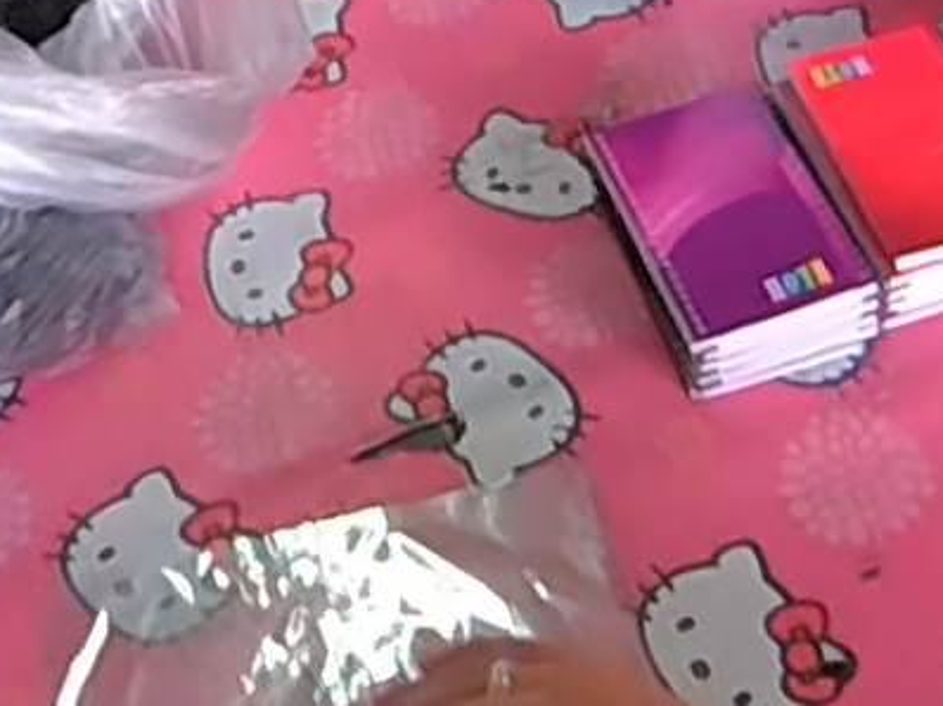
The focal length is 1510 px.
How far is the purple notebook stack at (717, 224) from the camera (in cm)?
74.0
